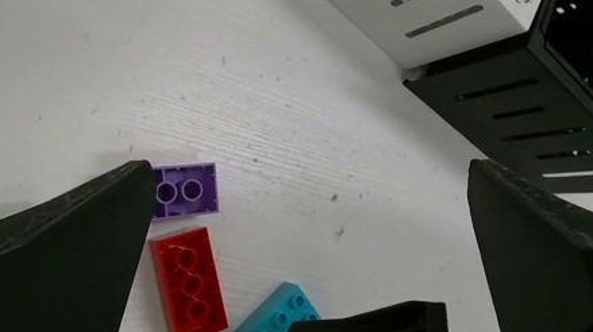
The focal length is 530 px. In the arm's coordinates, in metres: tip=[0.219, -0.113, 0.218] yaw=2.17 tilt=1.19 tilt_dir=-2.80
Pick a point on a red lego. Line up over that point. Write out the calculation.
Red lego: at (191, 292)
Spot straight below the gripper: (134, 205)
Offset right in the image ≈ 0.033 m
Offset up in the image ≈ -0.051 m
Image right, in the arm's axes = (cos(yaw), sin(yaw)) = (cos(2.17), sin(2.17)) = (-0.564, 0.826)
Image up, in the arm's axes = (-sin(yaw), cos(yaw)) = (-0.826, -0.564)
Move = offset right * image right + offset up * image up = 0.033 * (-0.564, 0.826) + (-0.051) * (-0.826, -0.564) = (0.024, 0.056) m
Goal = tip + move = (0.219, -0.113) + (0.024, 0.056) = (0.243, -0.057) m
Length of the move = sqrt(0.024^2 + 0.056^2) = 0.061 m
Lined up already (within 0.02 m)? 0.061 >= 0.02, so no
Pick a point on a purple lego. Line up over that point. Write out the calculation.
Purple lego: at (184, 186)
Spot straight below the gripper: (134, 205)
Offset right in the image ≈ 0.026 m
Offset up in the image ≈ 0.011 m
Image right, in the arm's axes = (cos(yaw), sin(yaw)) = (cos(2.17), sin(2.17)) = (-0.564, 0.826)
Image up, in the arm's axes = (-sin(yaw), cos(yaw)) = (-0.826, -0.564)
Move = offset right * image right + offset up * image up = 0.026 * (-0.564, 0.826) + 0.011 * (-0.826, -0.564) = (-0.024, 0.015) m
Goal = tip + move = (0.219, -0.113) + (-0.024, 0.015) = (0.195, -0.098) m
Length of the move = sqrt((-0.024)^2 + 0.015^2) = 0.028 m
Lined up already (within 0.02 m)? 0.028 >= 0.02, so no
